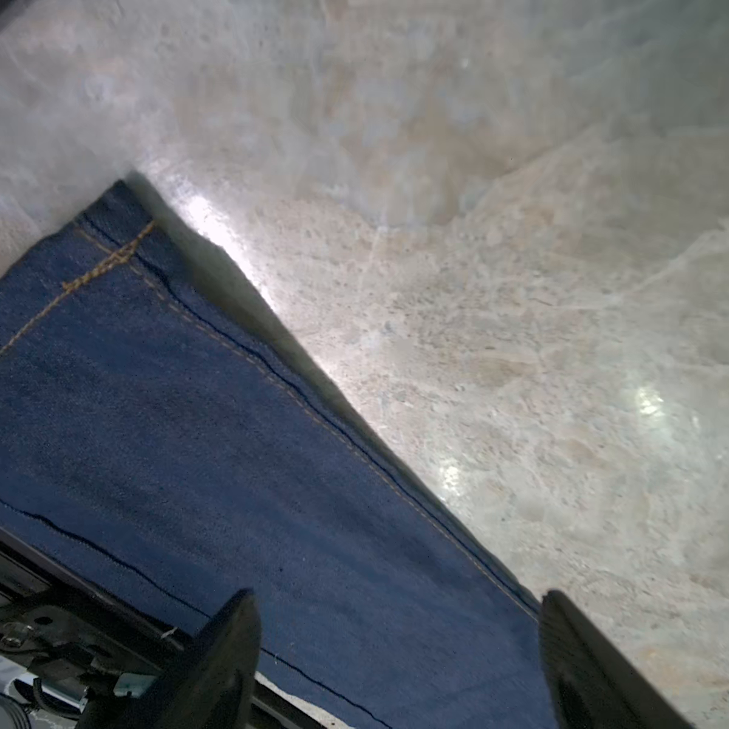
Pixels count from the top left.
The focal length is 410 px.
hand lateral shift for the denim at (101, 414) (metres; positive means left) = +0.11
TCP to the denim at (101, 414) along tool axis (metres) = 0.07
